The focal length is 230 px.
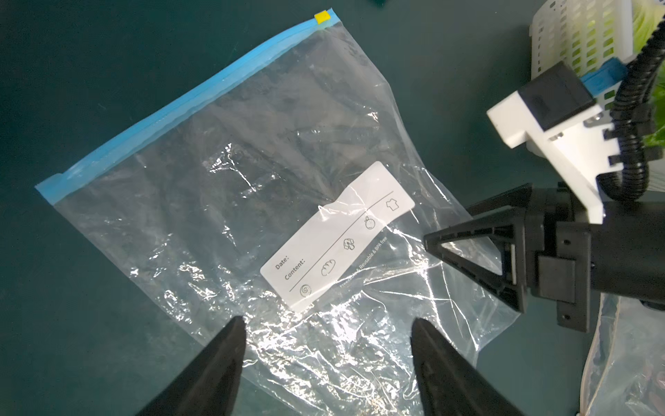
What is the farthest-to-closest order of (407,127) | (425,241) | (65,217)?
(407,127)
(425,241)
(65,217)

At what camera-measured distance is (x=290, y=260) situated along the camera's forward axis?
200 millimetres

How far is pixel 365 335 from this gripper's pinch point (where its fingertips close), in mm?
138

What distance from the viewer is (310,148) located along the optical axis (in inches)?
8.38

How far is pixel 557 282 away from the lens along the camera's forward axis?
0.143 metres

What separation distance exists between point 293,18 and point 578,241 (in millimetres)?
271

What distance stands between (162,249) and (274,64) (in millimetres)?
170

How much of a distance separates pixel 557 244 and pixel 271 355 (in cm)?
22.1

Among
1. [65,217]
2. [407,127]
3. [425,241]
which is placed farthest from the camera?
[407,127]

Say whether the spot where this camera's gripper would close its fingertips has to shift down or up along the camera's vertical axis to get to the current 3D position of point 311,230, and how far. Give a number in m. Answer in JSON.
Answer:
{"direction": "up", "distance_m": 0.026}

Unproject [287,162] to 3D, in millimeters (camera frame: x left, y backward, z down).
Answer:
(36, -206, -32)

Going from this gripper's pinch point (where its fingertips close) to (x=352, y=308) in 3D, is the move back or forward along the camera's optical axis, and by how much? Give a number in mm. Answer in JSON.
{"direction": "forward", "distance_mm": 115}

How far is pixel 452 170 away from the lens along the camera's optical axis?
265 millimetres

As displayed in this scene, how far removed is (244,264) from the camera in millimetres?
191

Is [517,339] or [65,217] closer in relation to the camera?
[65,217]

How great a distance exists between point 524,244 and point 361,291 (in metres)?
0.127

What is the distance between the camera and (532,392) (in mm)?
284

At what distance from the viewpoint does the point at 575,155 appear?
14.9cm

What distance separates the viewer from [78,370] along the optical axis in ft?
0.512

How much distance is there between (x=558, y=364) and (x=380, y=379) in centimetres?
26.5

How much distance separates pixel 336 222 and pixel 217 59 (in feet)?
0.538

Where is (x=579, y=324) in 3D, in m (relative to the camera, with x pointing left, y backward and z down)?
(-0.146, -0.135, 0.067)

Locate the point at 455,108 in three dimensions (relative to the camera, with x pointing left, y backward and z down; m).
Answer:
(-0.150, -0.274, -0.101)

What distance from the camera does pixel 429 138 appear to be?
25.8 cm

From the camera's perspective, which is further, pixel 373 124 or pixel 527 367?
pixel 527 367

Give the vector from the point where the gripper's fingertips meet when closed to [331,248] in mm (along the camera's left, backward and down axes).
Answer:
(-2, -112, -11)

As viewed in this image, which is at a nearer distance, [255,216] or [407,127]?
[255,216]
